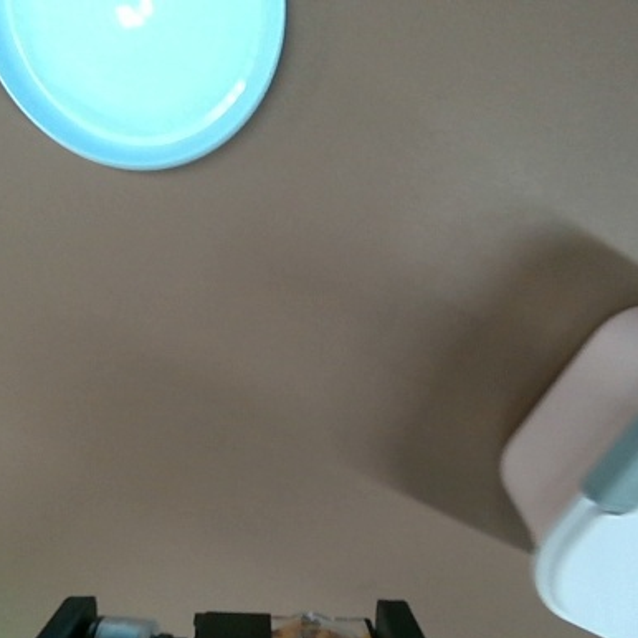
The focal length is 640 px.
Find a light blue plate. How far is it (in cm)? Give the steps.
Position in the image: (136, 83)
Opposite edges: (4, 85), (268, 85)
Span in pixels = 268 - 4 = 264 px
Actual span ≈ 16.5 cm
Depth = focal length × actual span / span in pixels = 640 × 16.5 / 264 = 40.0 cm
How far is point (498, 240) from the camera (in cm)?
47.6
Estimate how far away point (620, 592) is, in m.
0.431
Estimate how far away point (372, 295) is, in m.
0.488
